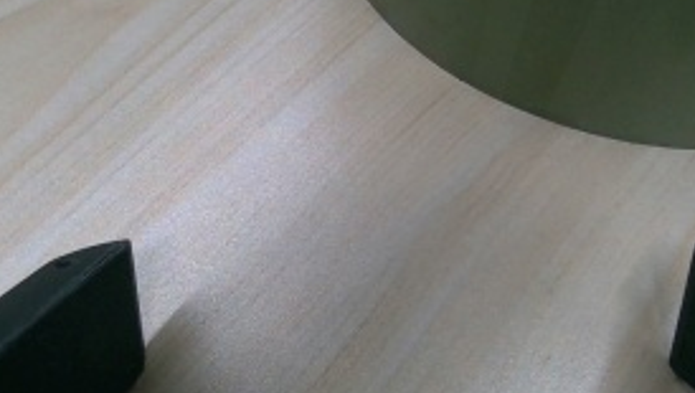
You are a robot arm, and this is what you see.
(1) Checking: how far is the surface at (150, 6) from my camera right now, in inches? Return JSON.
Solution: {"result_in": 5.5}
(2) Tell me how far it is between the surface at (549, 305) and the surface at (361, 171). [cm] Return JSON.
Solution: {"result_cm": 4.5}
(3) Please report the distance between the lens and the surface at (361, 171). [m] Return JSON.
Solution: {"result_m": 0.114}
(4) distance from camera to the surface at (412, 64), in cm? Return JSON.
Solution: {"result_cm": 12.9}
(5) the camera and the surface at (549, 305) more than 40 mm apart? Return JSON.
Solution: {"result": true}
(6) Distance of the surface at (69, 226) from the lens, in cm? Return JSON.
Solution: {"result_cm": 10.8}
